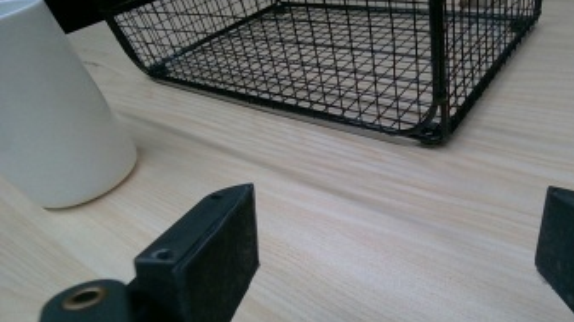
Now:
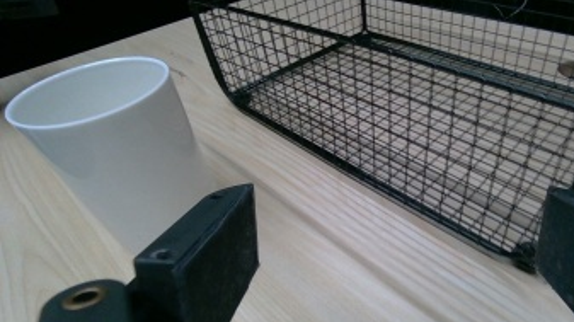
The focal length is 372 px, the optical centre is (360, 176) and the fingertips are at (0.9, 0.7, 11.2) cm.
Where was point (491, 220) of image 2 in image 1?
[393, 115]
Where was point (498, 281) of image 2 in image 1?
[403, 159]
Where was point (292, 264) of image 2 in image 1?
[209, 185]
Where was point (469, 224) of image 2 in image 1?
[372, 119]
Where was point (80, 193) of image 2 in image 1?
out of view
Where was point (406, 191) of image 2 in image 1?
[313, 108]
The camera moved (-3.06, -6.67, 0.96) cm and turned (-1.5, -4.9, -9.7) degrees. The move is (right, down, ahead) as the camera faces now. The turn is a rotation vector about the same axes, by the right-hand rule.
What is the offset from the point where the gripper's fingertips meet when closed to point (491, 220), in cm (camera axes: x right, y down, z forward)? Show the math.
Match in image 1: (393, 115)
Lens distortion: small
Without the rotation = (393, 115) rotated by (1.5, 4.9, 9.7) degrees = (436, 113)
Disparity in y = 113 − 220 = -107 px
Pixels from centre = 113 − 176 = -63 px
Depth = (focal length × move down − pixels from centre × move ahead) ÷ disparity = (372 × (-6.67) − (-63) × 0.96) ÷ (-107) = (-2481.24 − (-60.48)) ÷ (-107) = -2420.76 ÷ (-107) = 22.6 cm
Right of the camera = (x − centre x) × depth ÷ focal length = (491 − 360) × 22.6 ÷ 372 = 8.0 cm
Down from the camera = (y − centre y) × depth ÷ focal length = (220 − 176) × 22.6 ÷ 372 = 2.7 cm
From the fingertips = (right, down, depth) − fingertips = (8.0, 2.7, 22.6) − (0.9, 0.7, 11.2) = (7.1, 2.0, 11.4) cm
Between the fingers? no
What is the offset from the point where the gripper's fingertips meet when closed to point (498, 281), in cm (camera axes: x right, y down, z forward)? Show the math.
Match in image 1: (403, 159)
Lens distortion: small
Without the rotation = (403, 159) rotated by (1.5, 4.9, 9.7) degrees = (439, 159)
Disparity in y = 159 − 281 = -122 px
Pixels from centre = 159 − 176 = -17 px
Depth = (focal length × move down − pixels from centre × move ahead) ÷ disparity = (372 × (-6.67) − (-17) × 0.96) ÷ (-122) = (-2481.24 − (-16.32)) ÷ (-122) = -2464.92 ÷ (-122) = 20.2 cm
Right of the camera = (x − centre x) × depth ÷ focal length = (498 − 360) × 20.2 ÷ 372 = 7.5 cm
Down from the camera = (y − centre y) × depth ÷ focal length = (281 − 176) × 20.2 ÷ 372 = 5.7 cm
From the fingertips = (right, down, depth) − fingertips = (7.5, 5.7, 20.2) − (0.9, 0.7, 11.2) = (6.6, 5.0, 9.0) cm
Between the fingers? no
